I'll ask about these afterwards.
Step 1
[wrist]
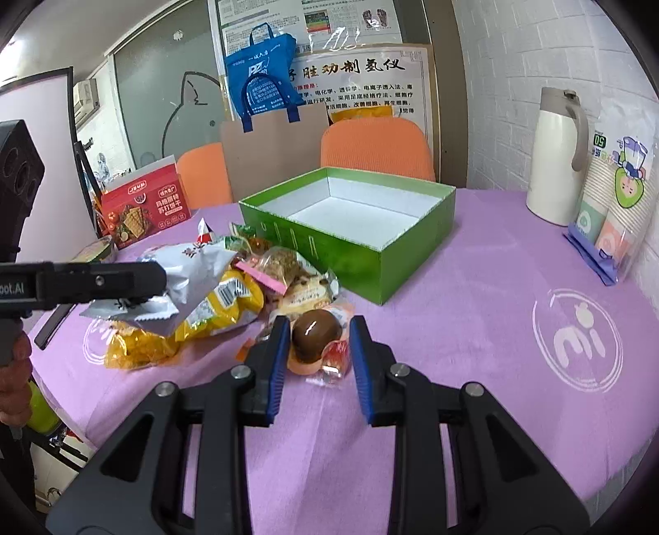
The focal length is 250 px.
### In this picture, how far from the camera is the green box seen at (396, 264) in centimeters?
24.4 cm

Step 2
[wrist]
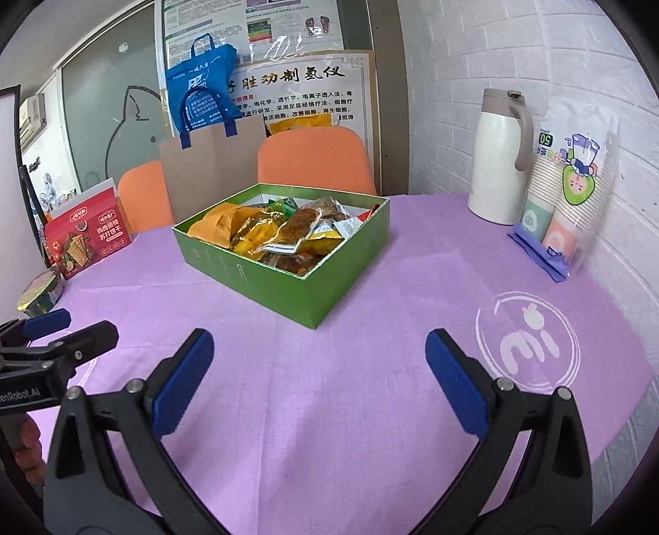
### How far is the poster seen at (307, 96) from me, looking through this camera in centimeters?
89.9 cm

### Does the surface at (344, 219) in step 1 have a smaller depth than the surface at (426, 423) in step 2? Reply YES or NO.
NO

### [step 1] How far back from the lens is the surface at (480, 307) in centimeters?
22.3 cm

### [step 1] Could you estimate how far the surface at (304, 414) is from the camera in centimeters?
16.9 cm

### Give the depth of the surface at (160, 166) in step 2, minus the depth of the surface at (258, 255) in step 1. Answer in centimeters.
54.5 cm

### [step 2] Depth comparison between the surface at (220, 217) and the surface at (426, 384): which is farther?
the surface at (220, 217)

